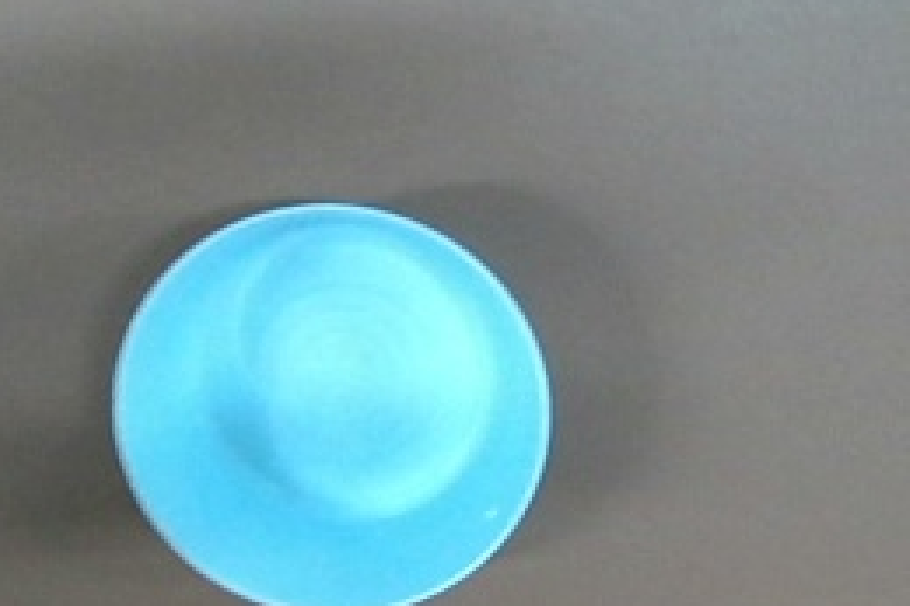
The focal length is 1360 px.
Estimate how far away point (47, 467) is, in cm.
43.2
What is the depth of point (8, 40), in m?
0.38
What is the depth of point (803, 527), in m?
0.43
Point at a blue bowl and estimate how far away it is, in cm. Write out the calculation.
Pixel: (330, 376)
Edge pixels: (113, 409), (547, 409)
Apparent size = 547 - 113 = 434 px
Actual size ≈ 12.4 cm
Depth = focal length * actual size / apparent size = 1360 * 12.4 / 434 = 38.9 cm
